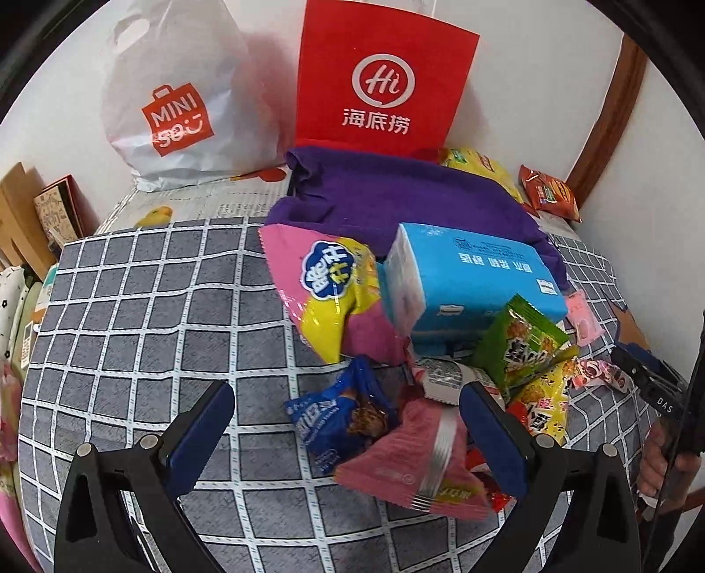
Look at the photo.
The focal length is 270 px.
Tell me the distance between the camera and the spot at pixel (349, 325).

Approximately 0.161m

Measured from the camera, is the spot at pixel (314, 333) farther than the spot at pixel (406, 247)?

No

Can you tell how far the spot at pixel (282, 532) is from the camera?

Approximately 0.112m

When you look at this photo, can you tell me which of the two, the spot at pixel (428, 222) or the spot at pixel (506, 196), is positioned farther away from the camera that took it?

The spot at pixel (506, 196)

